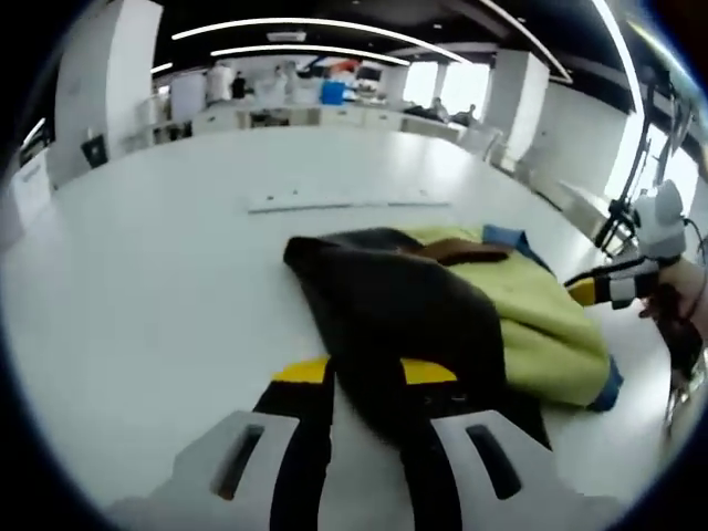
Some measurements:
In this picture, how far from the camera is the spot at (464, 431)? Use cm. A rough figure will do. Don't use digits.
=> five centimetres
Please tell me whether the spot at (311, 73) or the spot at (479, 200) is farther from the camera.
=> the spot at (311, 73)
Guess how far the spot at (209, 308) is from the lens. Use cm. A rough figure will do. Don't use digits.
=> fourteen centimetres
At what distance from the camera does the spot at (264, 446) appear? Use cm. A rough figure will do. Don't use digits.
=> five centimetres
